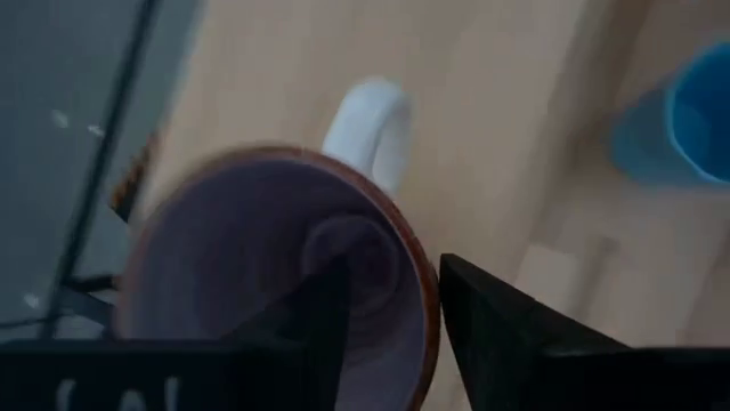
Of the blue mug @ [670, 135] and the ribbed lilac mug @ [224, 257], the manipulator's fingertips sit nearer to the ribbed lilac mug.
